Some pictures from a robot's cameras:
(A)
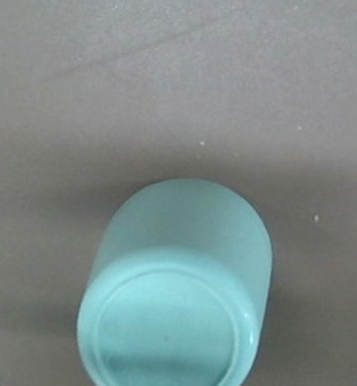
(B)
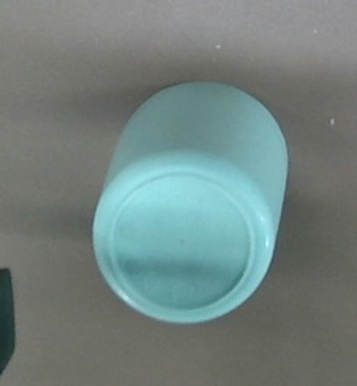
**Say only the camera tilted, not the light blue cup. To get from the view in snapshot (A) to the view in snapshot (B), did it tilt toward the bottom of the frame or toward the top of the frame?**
toward the bottom of the frame

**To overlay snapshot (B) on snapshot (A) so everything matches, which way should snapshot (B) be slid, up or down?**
down

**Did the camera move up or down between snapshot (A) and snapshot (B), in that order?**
down

